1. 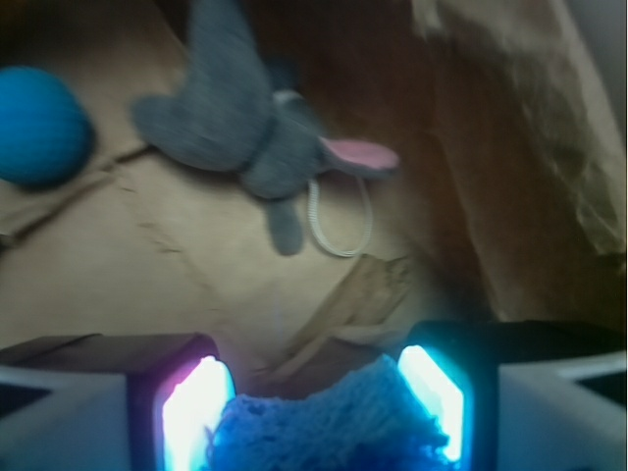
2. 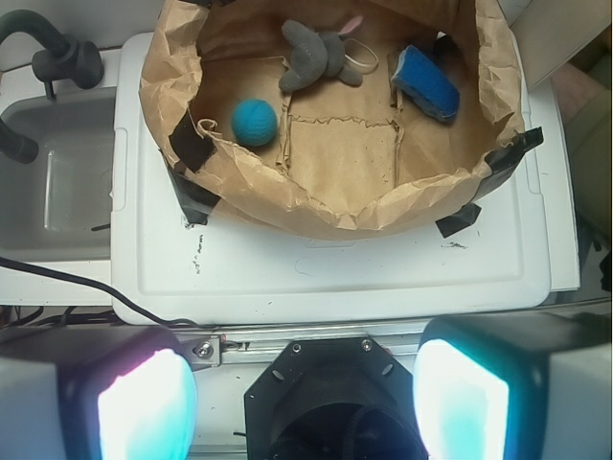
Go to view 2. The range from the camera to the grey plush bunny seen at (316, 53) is 11 in.
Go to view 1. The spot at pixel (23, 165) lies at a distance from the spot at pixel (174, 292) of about 3 in.
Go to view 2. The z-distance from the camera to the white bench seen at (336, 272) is 11 in.
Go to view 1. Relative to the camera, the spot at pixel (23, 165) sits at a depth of 4 in.
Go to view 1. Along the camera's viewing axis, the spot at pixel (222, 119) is 4 in out.
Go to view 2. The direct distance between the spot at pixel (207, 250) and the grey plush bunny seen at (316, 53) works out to 8 in.
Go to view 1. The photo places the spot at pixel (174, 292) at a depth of 5 in.
